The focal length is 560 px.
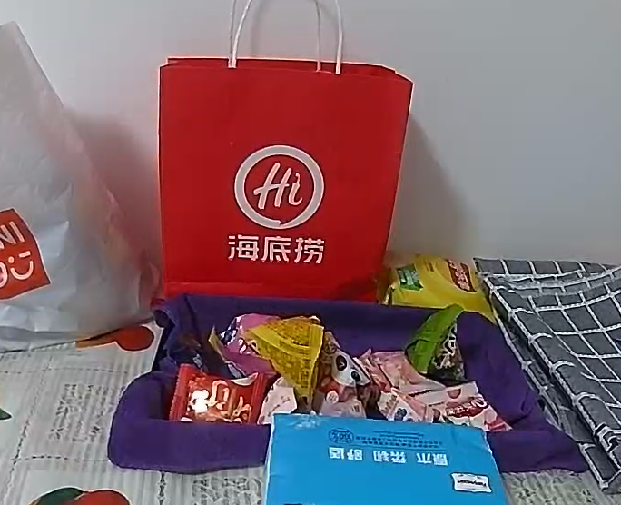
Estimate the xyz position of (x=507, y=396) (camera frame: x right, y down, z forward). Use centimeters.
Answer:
(17.8, 12.3, 46.8)

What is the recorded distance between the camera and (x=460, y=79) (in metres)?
0.627

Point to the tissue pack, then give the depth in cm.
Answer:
(384,490), 30.9 cm

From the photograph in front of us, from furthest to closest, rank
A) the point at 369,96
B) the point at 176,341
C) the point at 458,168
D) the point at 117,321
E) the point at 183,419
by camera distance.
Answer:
the point at 458,168 → the point at 117,321 → the point at 369,96 → the point at 176,341 → the point at 183,419

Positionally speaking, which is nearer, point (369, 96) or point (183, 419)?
point (183, 419)

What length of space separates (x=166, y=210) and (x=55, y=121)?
14.1 centimetres

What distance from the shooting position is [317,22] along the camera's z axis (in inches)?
22.84

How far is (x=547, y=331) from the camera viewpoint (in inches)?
20.43

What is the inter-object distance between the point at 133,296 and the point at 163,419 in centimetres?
18.9

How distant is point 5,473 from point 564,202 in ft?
2.350

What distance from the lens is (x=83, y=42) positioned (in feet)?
1.794

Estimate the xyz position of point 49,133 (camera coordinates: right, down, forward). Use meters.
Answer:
(-0.224, -0.117, 0.449)

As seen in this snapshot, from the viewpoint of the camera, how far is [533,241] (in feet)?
2.378

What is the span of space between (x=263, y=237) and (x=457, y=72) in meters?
0.302

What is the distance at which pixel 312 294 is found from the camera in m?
0.581

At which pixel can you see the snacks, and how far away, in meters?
(323, 376), 0.425 meters

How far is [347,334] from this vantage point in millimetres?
571

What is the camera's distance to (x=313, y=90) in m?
0.498

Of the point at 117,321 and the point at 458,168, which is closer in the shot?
the point at 117,321
